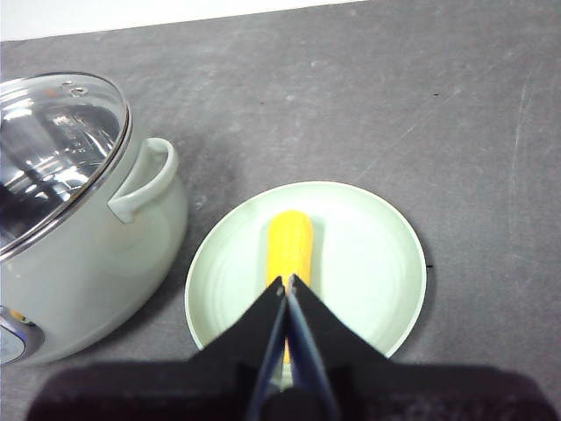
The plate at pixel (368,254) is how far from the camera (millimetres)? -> 350 millimetres
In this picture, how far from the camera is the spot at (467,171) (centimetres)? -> 39.4 centimetres
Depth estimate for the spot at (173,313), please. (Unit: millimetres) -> 359 millimetres
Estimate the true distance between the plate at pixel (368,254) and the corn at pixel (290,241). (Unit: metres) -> 0.072 metres
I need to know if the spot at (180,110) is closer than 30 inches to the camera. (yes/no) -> Yes
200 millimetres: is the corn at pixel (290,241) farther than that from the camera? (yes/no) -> Yes
